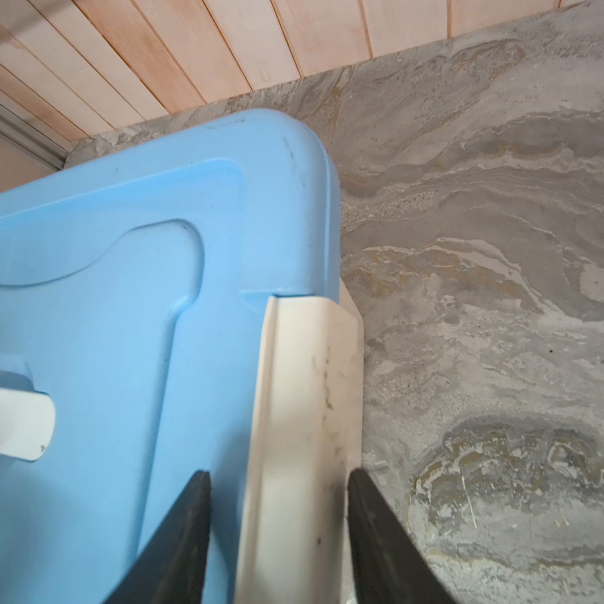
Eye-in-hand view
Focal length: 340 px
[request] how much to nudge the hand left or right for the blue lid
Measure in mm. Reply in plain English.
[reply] For the blue lid: 80 mm left.
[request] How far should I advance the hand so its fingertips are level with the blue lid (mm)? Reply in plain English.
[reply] It's 73 mm.
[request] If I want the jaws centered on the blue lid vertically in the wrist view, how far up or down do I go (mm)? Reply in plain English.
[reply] Just 24 mm up.
